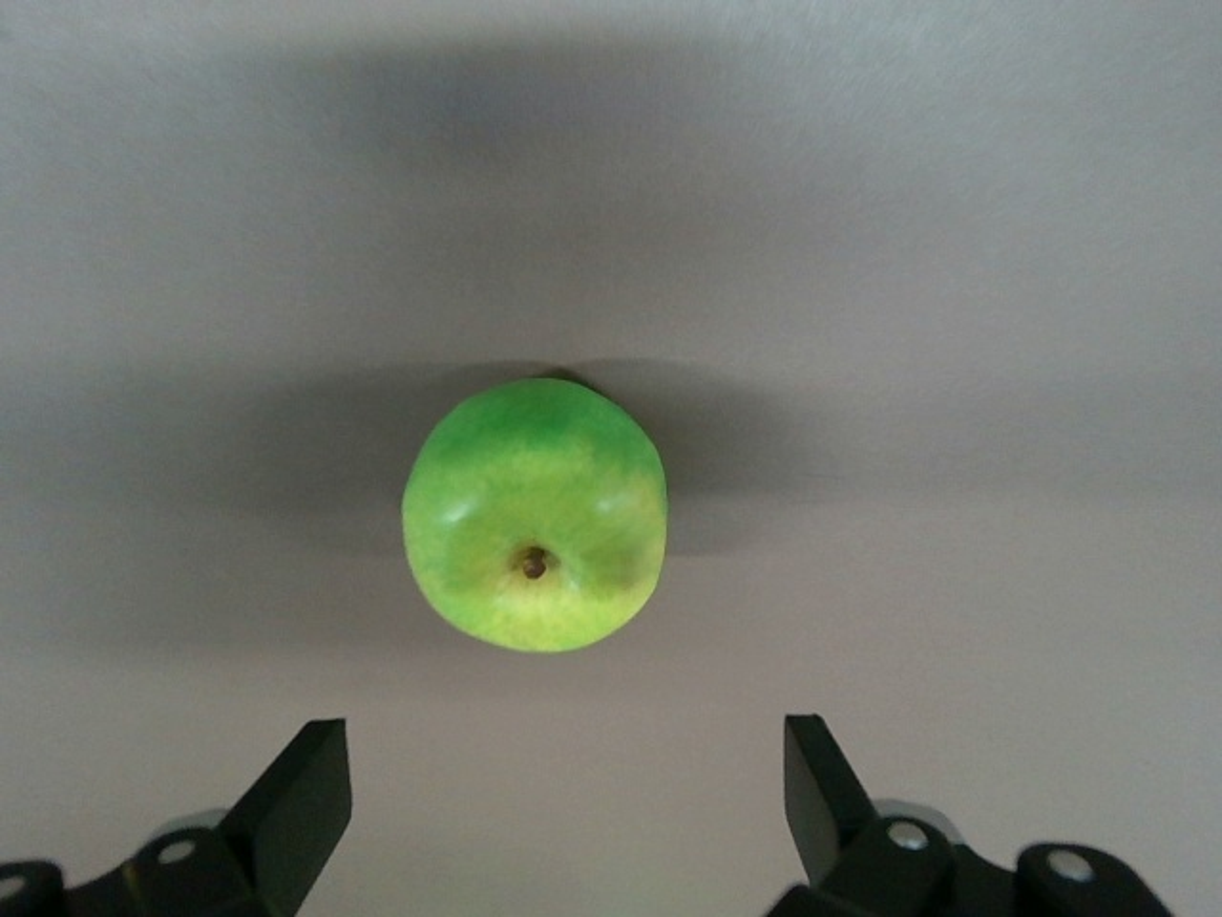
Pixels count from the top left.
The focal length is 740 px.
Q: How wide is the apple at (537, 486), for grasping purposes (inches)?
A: 3.1
